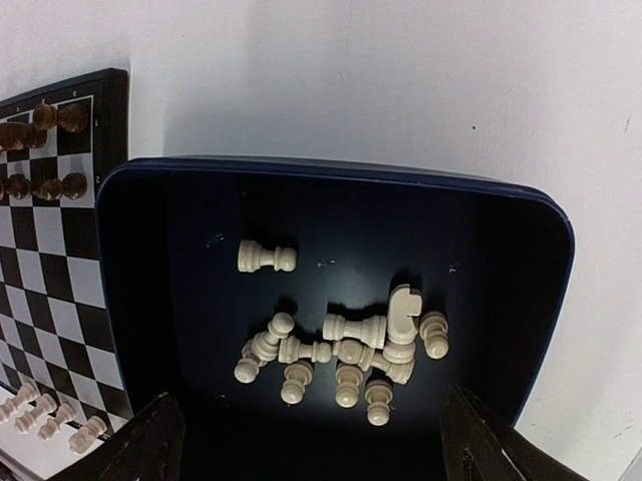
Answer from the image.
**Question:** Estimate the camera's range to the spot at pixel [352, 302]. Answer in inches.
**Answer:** 6.8 in

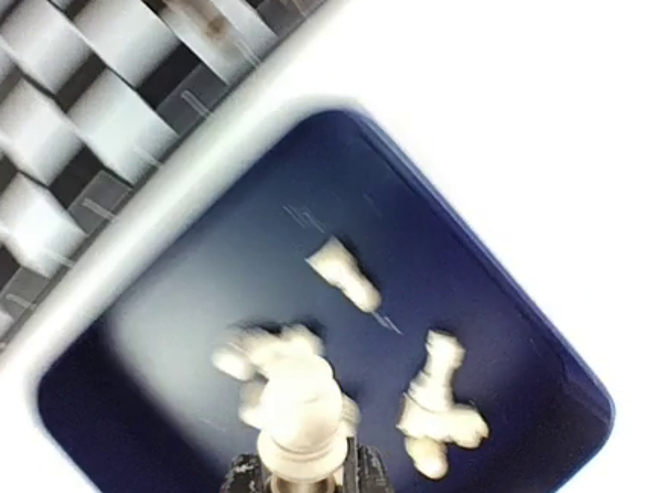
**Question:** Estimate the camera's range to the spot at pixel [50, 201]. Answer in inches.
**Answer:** 8.5 in

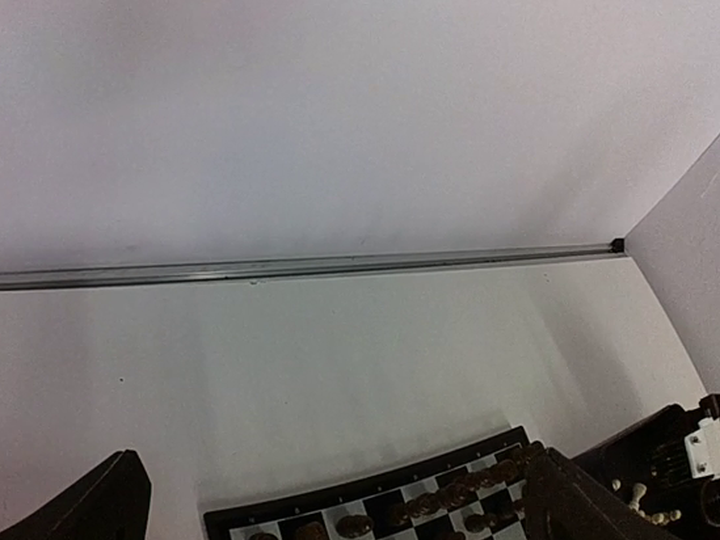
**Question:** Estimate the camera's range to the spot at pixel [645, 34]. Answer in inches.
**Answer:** 12.9 in

